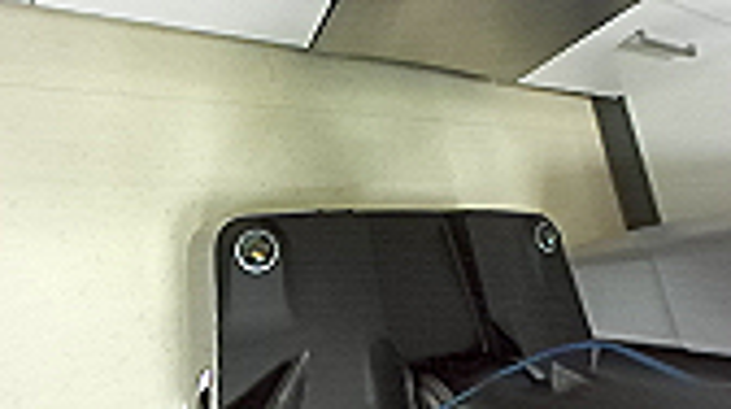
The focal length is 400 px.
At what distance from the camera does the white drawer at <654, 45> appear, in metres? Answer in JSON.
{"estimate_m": 1.005}

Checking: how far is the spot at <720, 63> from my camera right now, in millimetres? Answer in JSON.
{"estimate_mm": 1073}

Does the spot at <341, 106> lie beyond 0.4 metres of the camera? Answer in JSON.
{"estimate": true}

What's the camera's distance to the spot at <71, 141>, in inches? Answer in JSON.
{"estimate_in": 28.0}

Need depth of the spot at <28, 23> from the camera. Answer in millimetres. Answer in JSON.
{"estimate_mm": 718}

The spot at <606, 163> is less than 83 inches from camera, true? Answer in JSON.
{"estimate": true}

